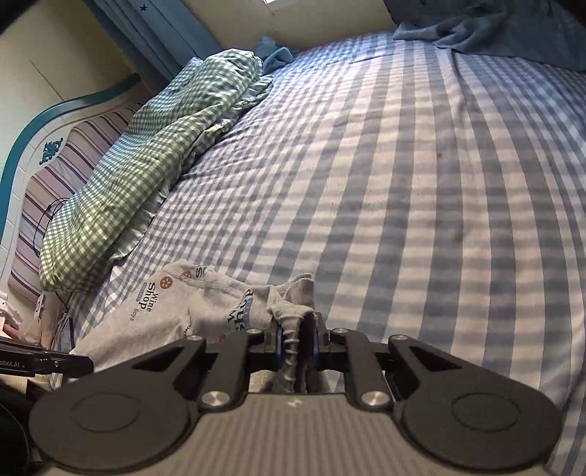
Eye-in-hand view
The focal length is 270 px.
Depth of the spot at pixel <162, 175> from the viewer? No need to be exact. about 597 millimetres
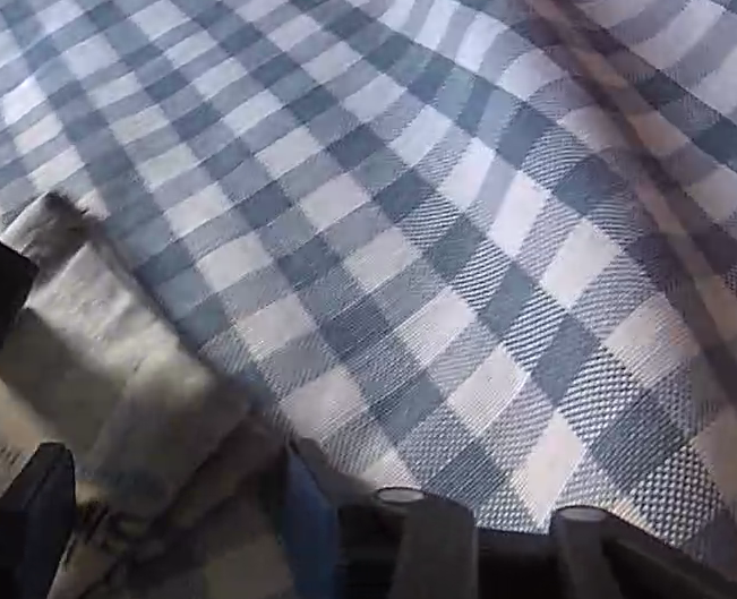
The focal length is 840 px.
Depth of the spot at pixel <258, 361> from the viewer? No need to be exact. about 178 millimetres
